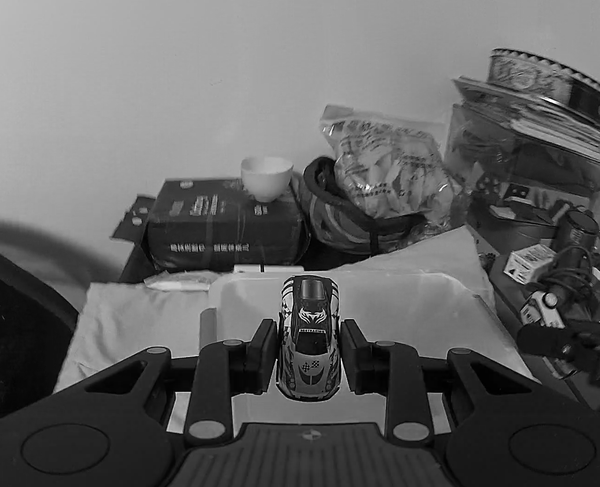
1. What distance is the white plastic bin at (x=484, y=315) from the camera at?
31.7 centimetres
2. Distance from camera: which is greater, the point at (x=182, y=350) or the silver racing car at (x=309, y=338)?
The point at (x=182, y=350)
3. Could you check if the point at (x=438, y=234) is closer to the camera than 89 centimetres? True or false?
True
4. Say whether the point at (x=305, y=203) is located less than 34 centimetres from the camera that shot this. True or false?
False
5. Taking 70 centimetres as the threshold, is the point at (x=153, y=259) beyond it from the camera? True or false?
False
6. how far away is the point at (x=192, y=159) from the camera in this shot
69.4 centimetres
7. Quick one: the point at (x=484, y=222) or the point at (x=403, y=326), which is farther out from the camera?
The point at (x=484, y=222)
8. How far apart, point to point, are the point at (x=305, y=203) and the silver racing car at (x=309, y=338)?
50.7 centimetres
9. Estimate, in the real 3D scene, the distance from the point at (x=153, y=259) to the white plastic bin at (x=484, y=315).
51.8 centimetres
